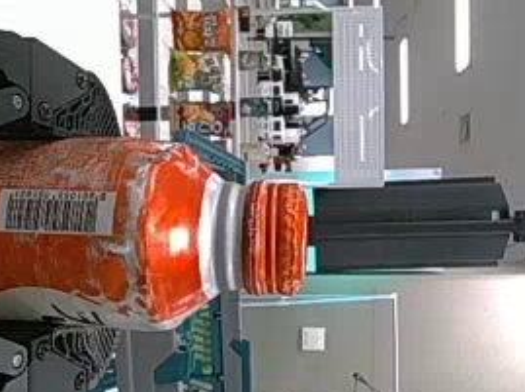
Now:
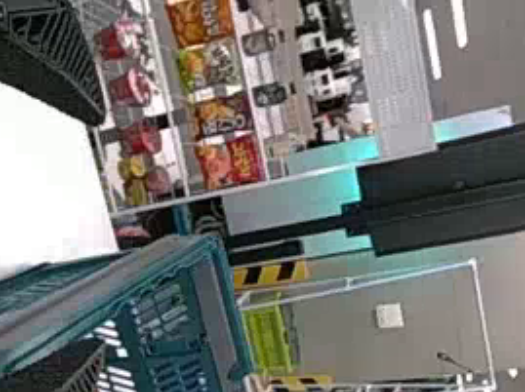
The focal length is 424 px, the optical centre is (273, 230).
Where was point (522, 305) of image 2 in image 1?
[429, 343]
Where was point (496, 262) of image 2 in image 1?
[412, 299]
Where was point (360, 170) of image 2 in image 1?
[316, 191]
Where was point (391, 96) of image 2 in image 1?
[352, 134]
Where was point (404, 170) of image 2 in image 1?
[355, 197]
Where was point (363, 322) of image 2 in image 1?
[290, 341]
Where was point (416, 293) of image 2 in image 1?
[340, 320]
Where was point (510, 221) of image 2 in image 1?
[433, 256]
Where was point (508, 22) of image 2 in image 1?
[444, 109]
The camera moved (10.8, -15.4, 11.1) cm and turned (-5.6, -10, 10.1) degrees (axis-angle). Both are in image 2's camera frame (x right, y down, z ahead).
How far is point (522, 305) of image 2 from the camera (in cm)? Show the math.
In image 1: (429, 343)
Lens distortion: small
With the camera's turn undone = (429, 343) rotated by (5.6, 10, -10.1) degrees = (531, 270)
Shift in y = 270 - 305 = -35 px
Pixels from centre = 270 - 230 = 40 px
Depth = (focal length * move down - pixels from centre * move ahead) / shift = (424 * (-15.4) - 40 * 11.1) / (-35) = (-6529.6 - 444) / (-35) = -6973.6 / (-35) = 199.2 cm
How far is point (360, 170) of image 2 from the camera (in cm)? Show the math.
In image 1: (316, 191)
Lens distortion: small
With the camera's turn undone = (316, 191) rotated by (5.6, 10, -10.1) degrees = (382, 133)
Shift in y = 133 - 170 = -37 px
Pixels from centre = 133 - 230 = -97 px
Depth = (focal length * move down - pixels from centre * move ahead) / shift = (424 * (-15.4) - (-97) * 11.1) / (-37) = (-6529.6 - (-1076.7)) / (-37) = -5452.9 / (-37) = 147.4 cm
